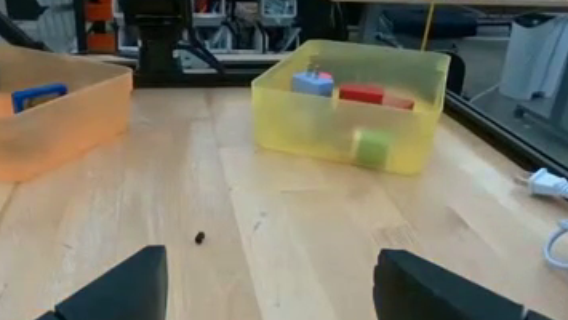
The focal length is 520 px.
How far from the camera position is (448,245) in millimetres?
408

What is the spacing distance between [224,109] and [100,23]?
2206 millimetres

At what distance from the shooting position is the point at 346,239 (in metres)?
0.41

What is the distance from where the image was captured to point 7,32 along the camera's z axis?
645mm

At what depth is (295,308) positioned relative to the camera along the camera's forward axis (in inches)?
12.83

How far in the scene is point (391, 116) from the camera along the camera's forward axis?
49.7cm

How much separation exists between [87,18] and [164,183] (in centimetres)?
240.3

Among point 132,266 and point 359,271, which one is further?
point 359,271

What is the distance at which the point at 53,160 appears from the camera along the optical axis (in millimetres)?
466

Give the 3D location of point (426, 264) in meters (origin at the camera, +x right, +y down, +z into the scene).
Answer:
(0.025, 0.019, 0.096)

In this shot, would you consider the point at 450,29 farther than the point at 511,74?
No

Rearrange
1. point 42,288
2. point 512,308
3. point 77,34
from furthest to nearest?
point 77,34 > point 42,288 > point 512,308

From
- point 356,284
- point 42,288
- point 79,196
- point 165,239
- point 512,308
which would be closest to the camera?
point 512,308

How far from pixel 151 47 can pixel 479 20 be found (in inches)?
114.07

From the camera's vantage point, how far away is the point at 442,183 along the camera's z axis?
0.51m

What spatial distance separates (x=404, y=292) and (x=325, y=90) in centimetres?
50.6

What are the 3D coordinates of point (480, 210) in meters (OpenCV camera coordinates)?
(0.166, 0.043, 0.463)

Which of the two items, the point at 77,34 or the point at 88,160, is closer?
the point at 88,160

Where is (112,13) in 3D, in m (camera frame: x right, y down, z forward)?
(-0.861, -0.736, 2.529)

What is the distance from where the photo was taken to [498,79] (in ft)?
12.48

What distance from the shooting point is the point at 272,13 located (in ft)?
7.67

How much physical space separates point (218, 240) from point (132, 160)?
16.1 cm

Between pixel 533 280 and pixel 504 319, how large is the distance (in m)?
0.34
